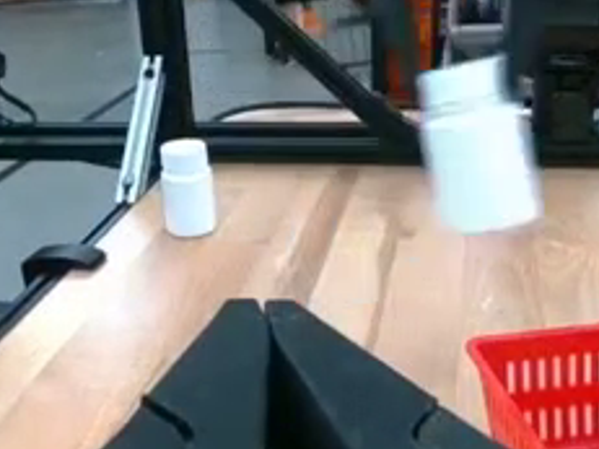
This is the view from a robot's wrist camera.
Hit the bottle near <473, 123> sideways toward the nearest side edge of the frame. Which way is that, left or right?
right
Which way should the bottle near <473, 123> slide to reach the nearer side edge of the photo, left or right?
right
